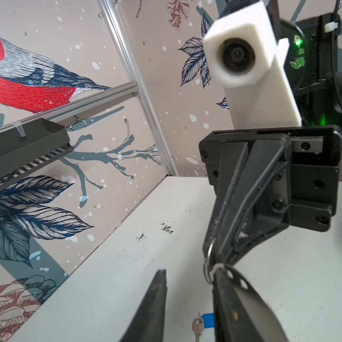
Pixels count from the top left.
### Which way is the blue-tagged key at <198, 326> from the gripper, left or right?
right

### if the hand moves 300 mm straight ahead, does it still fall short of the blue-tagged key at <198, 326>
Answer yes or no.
no

